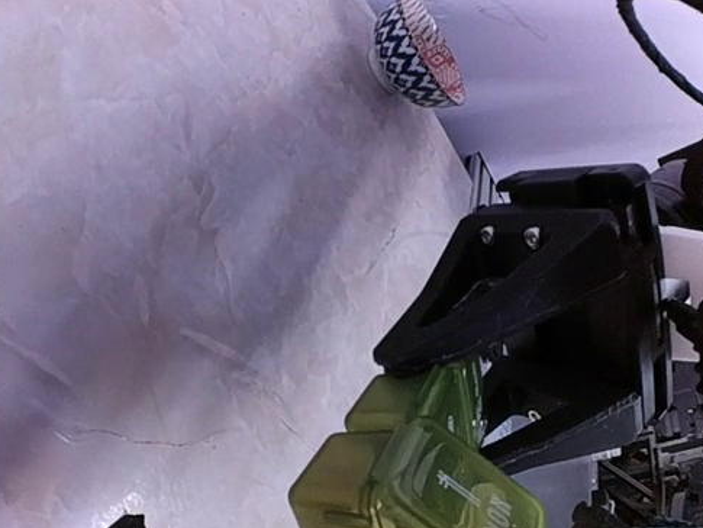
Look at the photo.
Query: Kindly provide the distance between point <666, 176> and point <38, 369>. Answer in centimetres.
Result: 26.2
Query: Kindly provide the distance between point <312, 41> and point <42, 81>. Answer in centimetres.
Result: 23.5
Query: Kindly provide the distance between point <610, 395> and point <584, 38>. Answer in centimetres.
Result: 52.2
Query: Say the depth of point <38, 369>. Answer in centimetres.
Result: 13.6
